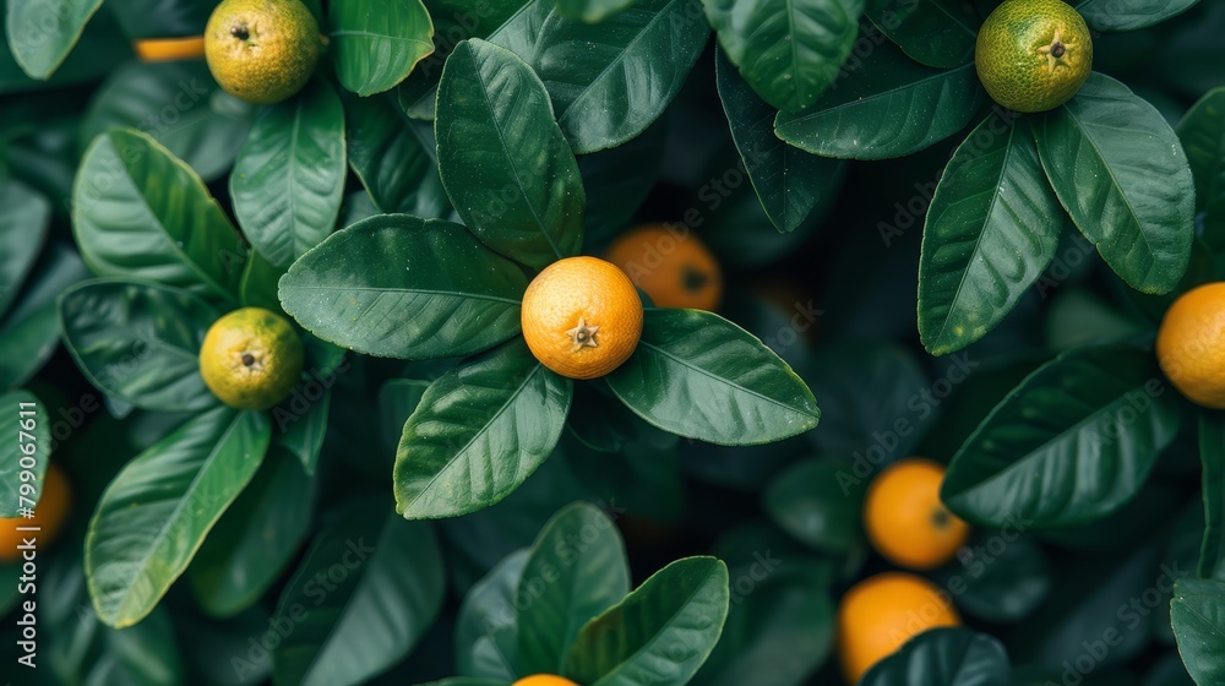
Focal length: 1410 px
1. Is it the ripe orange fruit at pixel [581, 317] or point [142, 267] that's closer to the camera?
The ripe orange fruit at pixel [581, 317].
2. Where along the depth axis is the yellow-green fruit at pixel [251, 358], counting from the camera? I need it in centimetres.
49.4 centimetres.
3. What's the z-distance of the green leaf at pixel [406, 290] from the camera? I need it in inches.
17.8 inches.
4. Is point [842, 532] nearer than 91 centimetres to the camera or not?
Yes.
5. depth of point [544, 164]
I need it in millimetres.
457 millimetres.
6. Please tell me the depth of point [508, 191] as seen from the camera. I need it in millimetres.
460 millimetres.
